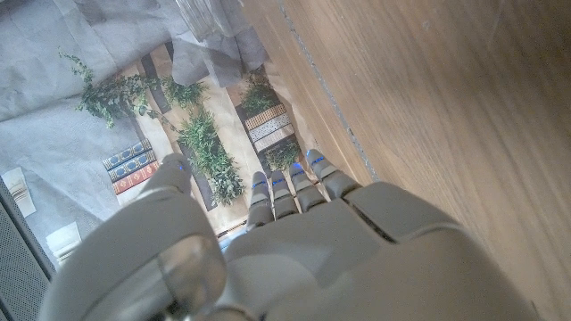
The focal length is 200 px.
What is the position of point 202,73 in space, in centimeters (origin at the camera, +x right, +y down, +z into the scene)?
(-22.0, -23.5, 55.7)

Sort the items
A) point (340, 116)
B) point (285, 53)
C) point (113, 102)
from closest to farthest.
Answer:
point (340, 116) < point (285, 53) < point (113, 102)

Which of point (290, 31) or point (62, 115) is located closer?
point (290, 31)

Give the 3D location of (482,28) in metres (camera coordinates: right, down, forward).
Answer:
(0.097, -0.060, 0.096)

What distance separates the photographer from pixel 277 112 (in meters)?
0.569

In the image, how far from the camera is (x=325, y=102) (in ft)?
1.132

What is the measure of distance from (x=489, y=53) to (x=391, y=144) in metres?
0.131

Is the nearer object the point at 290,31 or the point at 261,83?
the point at 290,31

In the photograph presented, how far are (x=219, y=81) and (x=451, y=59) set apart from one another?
53.6 centimetres

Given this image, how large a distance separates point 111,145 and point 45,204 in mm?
238

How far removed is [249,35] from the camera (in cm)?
58.1

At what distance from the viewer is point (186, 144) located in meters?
0.564

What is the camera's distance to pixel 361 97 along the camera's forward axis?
0.748 feet

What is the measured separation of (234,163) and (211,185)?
0.087 m

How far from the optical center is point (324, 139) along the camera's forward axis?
1.571 ft

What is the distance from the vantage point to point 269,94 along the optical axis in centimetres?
56.9

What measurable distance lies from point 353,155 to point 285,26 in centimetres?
23.4

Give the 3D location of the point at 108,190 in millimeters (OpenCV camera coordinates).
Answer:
(-486, 66, 561)

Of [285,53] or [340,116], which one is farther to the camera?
[285,53]

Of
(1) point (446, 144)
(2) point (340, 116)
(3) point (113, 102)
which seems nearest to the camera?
(1) point (446, 144)

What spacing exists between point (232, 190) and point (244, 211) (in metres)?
0.066

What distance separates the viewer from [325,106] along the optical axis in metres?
0.355

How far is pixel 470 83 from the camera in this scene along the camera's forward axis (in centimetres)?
11.3
